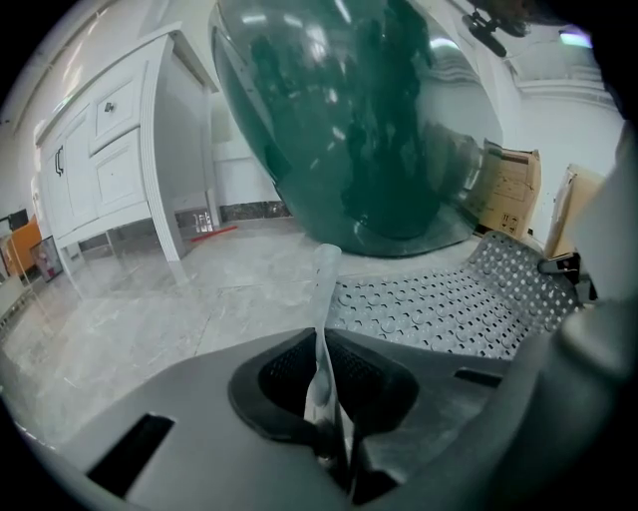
measured depth of the surface at [426, 255]: 408 millimeters
closer to camera (the surface at [391, 323] vs the surface at [268, 191]): The surface at [391, 323]
the mat seen at [449, 310] distance from lens: 211 millimeters
